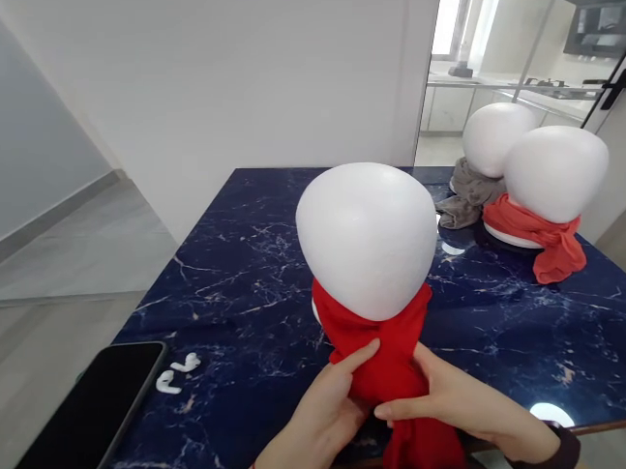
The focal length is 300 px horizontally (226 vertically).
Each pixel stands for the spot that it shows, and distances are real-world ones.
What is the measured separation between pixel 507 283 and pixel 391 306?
27.9 cm

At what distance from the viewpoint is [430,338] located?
411mm

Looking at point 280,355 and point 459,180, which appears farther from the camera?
point 459,180

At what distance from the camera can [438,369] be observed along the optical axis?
290mm

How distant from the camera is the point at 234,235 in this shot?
0.66 metres

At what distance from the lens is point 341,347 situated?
35.6 centimetres

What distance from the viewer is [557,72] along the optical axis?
1.83m

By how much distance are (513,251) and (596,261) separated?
0.15 m

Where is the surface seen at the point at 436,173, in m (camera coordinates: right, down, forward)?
(0.355, -0.233, 0.797)

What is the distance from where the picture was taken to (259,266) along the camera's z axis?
574 mm

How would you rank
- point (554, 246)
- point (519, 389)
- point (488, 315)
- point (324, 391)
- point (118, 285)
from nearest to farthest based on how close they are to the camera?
point (324, 391) < point (519, 389) < point (488, 315) < point (554, 246) < point (118, 285)

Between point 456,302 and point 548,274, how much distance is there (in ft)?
0.62

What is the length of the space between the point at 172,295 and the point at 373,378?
1.186 ft

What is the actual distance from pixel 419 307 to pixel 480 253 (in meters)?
0.26

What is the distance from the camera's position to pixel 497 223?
1.732 ft

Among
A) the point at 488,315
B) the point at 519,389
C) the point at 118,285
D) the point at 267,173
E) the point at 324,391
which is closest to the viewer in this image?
the point at 324,391

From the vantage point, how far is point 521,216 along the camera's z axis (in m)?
0.48

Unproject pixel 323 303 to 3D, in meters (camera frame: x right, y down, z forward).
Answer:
(0.017, 0.117, 0.408)

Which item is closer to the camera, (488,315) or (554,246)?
(488,315)

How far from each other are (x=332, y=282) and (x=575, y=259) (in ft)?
1.35

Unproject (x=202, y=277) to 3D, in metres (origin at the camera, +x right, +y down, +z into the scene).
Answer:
(-0.172, 0.092, 0.572)

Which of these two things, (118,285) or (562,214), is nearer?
(562,214)

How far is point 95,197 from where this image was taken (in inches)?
90.93
